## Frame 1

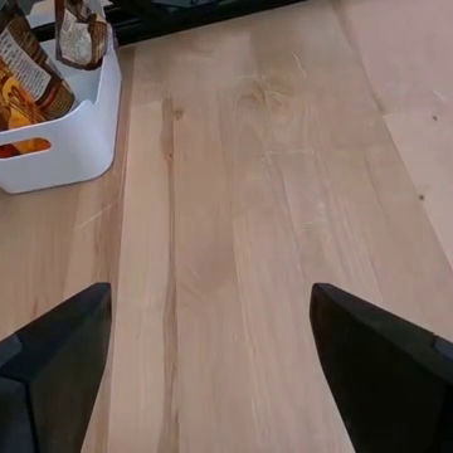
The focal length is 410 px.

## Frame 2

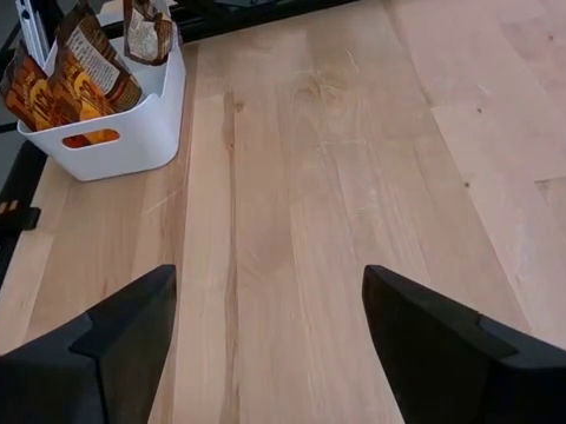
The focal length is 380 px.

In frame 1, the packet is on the left.
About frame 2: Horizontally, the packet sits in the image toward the left.
